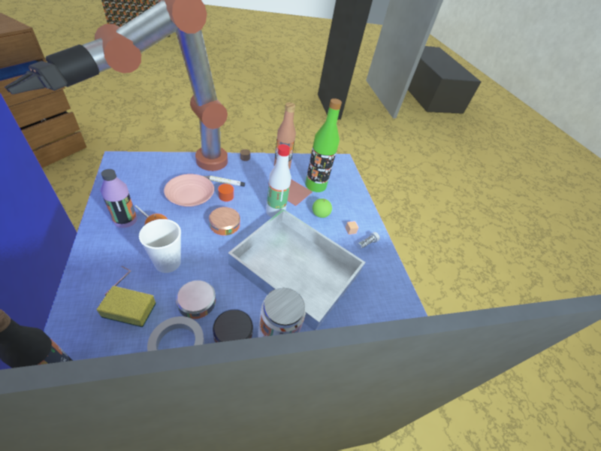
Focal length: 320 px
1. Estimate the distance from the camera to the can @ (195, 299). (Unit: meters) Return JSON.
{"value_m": 0.712}
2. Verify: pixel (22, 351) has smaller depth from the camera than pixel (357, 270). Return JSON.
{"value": true}
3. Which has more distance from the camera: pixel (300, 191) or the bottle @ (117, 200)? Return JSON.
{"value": "pixel (300, 191)"}
